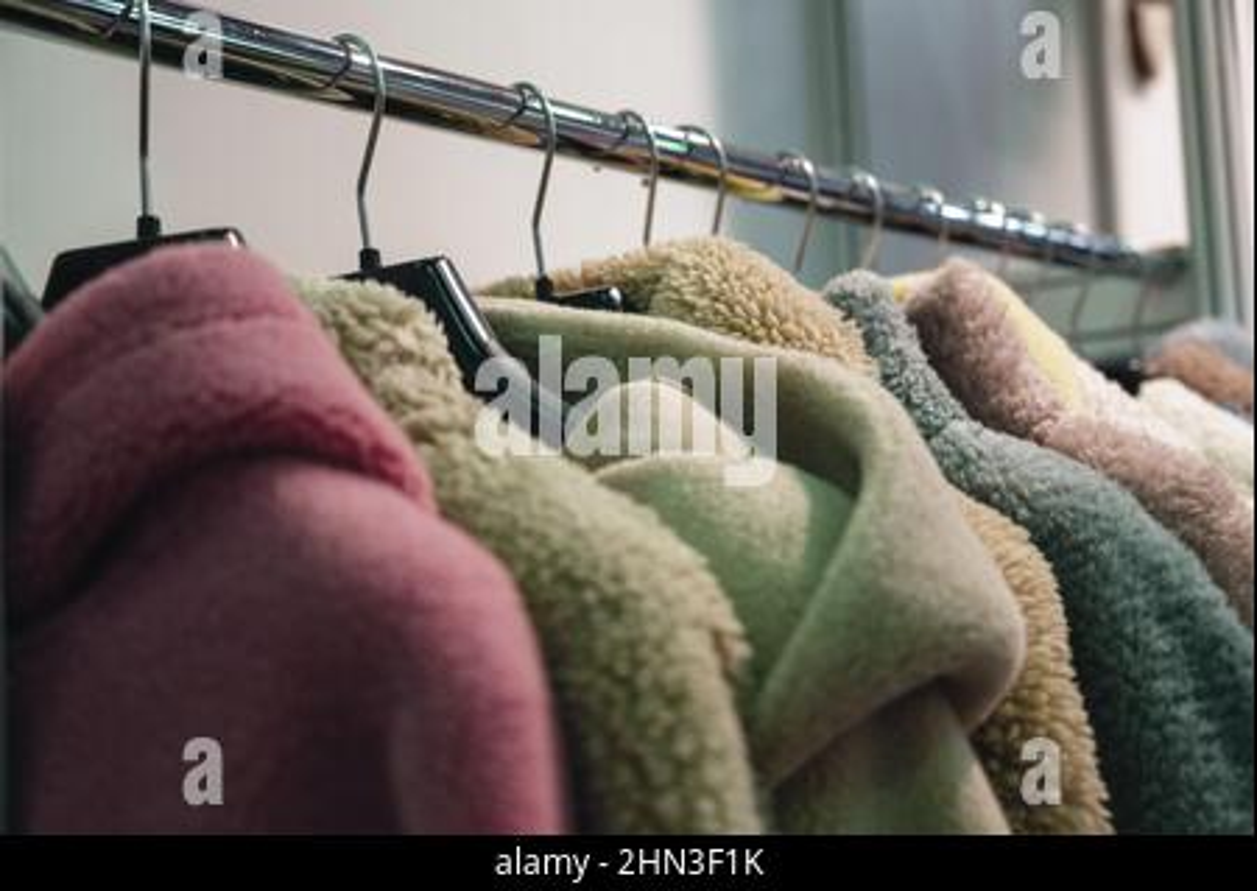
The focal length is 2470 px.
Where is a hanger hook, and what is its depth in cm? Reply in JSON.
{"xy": [370, 141], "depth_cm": 118.8}
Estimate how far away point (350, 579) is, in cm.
80.3
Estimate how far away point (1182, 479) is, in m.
1.14
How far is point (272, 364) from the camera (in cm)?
84.0
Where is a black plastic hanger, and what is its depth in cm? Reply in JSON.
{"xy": [451, 300], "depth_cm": 105.5}
